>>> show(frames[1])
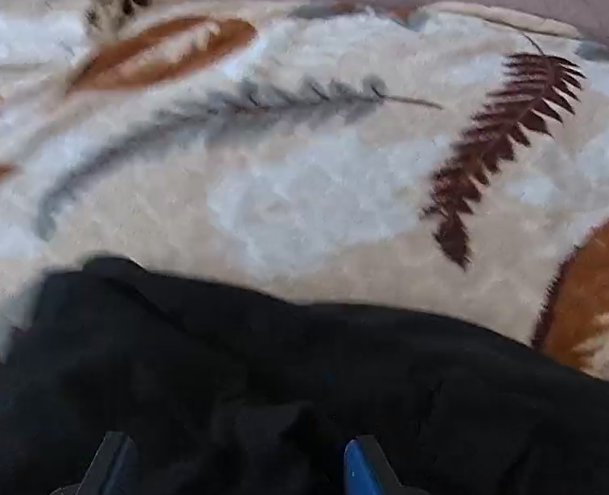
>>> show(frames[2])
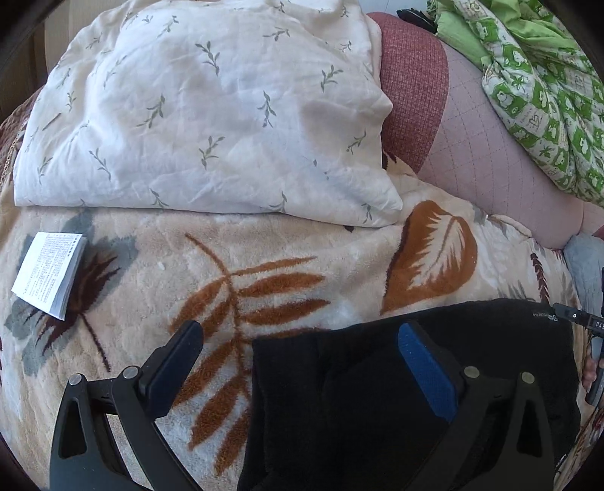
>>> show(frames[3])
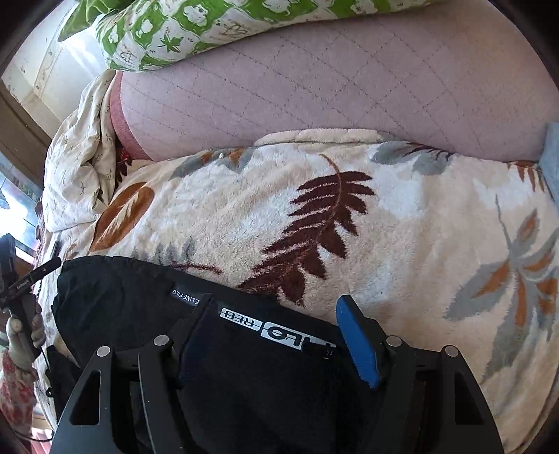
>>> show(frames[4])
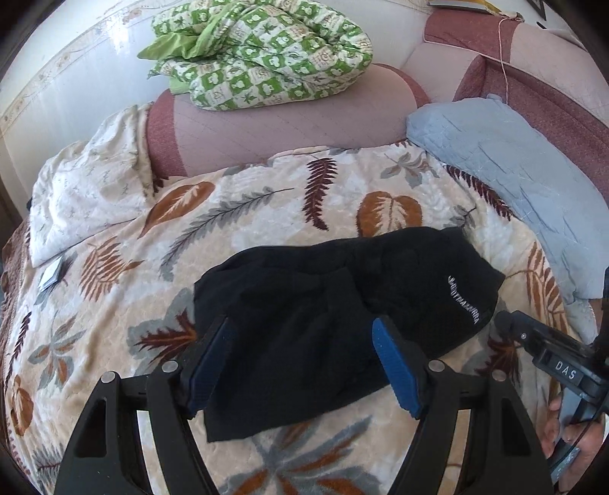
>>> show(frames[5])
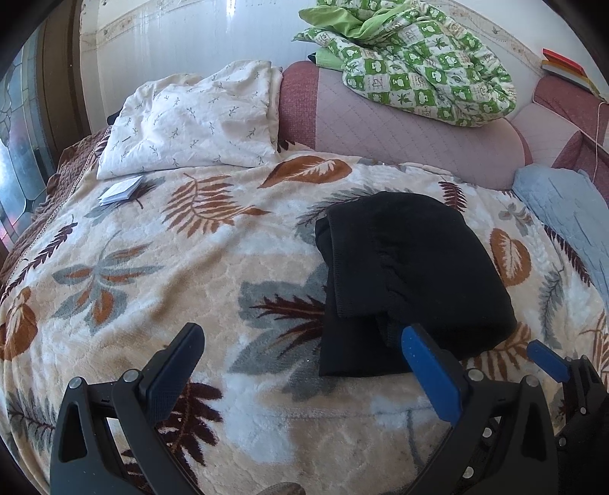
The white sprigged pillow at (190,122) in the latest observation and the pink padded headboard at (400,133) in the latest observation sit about 42.3 cm from each other.
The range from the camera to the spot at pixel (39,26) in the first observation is 36.2 cm.
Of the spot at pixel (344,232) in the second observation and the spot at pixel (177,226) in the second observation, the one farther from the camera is the spot at pixel (344,232) in the second observation.
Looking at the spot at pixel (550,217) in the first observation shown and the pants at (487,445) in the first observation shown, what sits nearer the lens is the pants at (487,445) in the first observation shown.
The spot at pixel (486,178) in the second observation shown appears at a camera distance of 24.4 cm.
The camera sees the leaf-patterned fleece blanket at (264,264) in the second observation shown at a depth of 14.3 cm.
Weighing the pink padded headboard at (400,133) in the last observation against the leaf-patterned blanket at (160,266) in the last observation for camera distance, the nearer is the leaf-patterned blanket.
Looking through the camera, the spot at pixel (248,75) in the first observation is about 32.8 cm away.
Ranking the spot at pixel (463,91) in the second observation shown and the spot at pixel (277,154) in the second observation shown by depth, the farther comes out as the spot at pixel (463,91) in the second observation shown.
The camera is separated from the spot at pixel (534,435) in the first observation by 13.5 cm.
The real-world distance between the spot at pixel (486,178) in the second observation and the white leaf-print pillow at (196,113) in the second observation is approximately 35.8 cm.
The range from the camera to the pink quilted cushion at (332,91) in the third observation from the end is 15.9 cm.
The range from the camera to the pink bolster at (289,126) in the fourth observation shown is 46.7 cm.
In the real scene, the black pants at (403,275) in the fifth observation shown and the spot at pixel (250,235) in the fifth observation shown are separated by 17.0 cm, point to point.
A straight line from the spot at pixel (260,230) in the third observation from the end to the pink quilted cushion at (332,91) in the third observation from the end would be 14.6 cm long.
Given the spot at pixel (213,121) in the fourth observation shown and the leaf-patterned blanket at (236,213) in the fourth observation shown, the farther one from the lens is the spot at pixel (213,121) in the fourth observation shown.
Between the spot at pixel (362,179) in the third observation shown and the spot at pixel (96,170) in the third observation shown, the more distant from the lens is the spot at pixel (96,170) in the third observation shown.
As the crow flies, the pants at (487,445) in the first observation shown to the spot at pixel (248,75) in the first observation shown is 27.8 cm.
